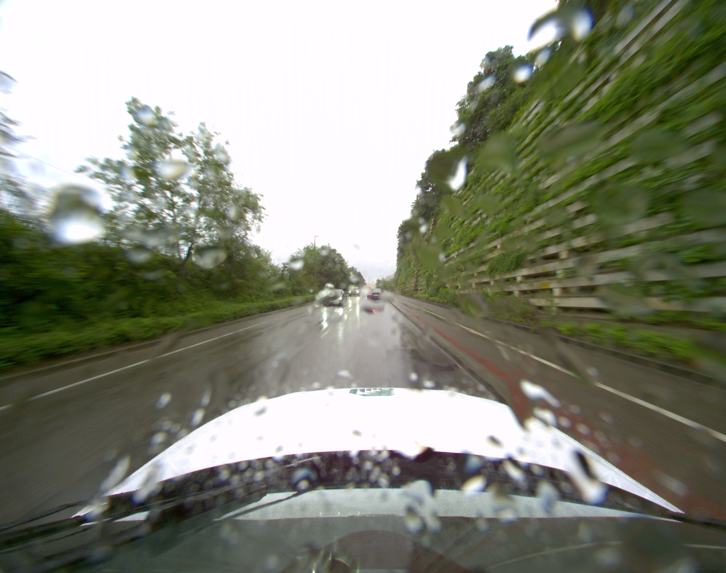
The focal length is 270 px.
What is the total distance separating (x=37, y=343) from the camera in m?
5.21

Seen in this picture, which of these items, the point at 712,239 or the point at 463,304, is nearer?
the point at 712,239

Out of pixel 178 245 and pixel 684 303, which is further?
pixel 178 245

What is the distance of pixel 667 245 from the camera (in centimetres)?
508

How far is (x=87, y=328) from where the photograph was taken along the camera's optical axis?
21.9ft

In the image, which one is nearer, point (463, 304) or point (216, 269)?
point (463, 304)

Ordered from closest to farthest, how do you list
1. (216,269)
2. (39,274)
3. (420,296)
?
(39,274) → (216,269) → (420,296)

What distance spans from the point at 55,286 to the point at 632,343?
11.9 m

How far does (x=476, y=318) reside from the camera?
35.5 feet

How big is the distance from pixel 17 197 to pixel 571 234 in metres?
14.2

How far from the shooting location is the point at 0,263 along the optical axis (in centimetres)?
539

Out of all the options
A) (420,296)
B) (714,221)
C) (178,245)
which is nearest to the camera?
(714,221)

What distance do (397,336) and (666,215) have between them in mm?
6549

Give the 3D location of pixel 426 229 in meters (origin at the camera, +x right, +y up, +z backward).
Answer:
(9.21, 8.66, -42.75)

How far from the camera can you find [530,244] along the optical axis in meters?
10.5

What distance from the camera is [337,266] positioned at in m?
46.4

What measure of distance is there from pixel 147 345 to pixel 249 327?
3.56 meters

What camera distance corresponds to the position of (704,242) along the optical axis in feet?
15.9

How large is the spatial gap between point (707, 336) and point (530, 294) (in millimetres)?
5776

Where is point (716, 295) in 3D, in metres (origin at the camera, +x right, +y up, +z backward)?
(5.76, -0.16, -4.49)

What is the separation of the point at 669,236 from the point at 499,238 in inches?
317

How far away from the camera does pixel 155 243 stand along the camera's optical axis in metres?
9.49

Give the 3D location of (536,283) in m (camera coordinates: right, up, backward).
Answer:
(5.94, 0.04, -9.57)
